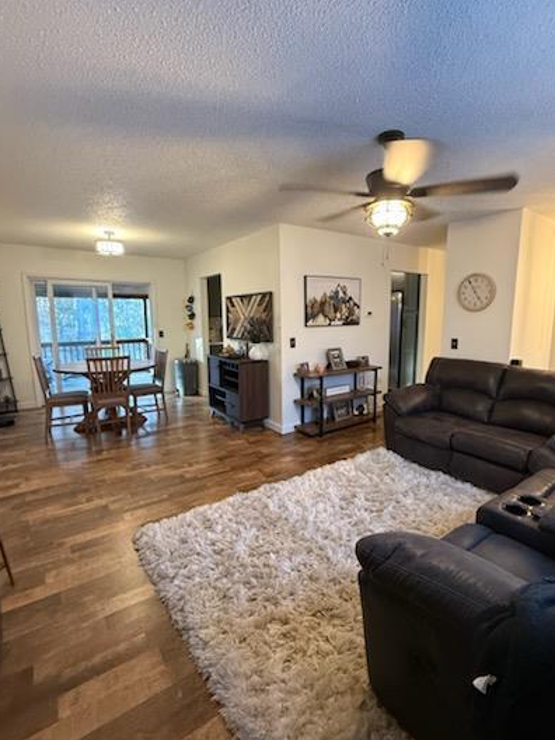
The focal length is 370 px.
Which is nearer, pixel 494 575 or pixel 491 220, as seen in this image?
pixel 494 575

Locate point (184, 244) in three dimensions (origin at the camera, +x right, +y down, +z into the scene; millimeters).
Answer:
(-1343, -1825, 5478)

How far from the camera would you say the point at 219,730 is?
1.32m

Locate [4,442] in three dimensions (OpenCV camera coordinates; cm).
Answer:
(-307, 82, 435)

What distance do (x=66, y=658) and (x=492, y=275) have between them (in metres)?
4.54

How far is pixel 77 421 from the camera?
16.6ft

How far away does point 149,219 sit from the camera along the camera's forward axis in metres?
4.05

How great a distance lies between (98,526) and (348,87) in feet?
9.76

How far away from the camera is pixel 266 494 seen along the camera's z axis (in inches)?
115

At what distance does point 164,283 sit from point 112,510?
15.5ft

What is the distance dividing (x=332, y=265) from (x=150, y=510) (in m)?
3.46

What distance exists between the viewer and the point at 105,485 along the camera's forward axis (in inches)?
126

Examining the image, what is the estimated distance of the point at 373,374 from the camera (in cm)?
527

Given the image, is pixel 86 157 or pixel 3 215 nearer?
pixel 86 157

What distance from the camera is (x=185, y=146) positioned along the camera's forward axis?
2331 millimetres

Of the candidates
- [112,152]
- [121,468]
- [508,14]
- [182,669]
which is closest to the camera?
[508,14]

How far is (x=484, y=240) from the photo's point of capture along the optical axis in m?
3.96

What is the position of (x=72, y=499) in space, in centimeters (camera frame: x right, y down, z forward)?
(-160, 101, 298)

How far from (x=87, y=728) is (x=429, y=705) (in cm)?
118

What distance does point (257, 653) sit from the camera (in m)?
1.56

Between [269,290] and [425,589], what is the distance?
381 centimetres

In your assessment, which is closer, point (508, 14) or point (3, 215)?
point (508, 14)

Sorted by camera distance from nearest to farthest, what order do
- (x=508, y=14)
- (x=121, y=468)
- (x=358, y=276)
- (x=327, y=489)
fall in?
(x=508, y=14) < (x=327, y=489) < (x=121, y=468) < (x=358, y=276)
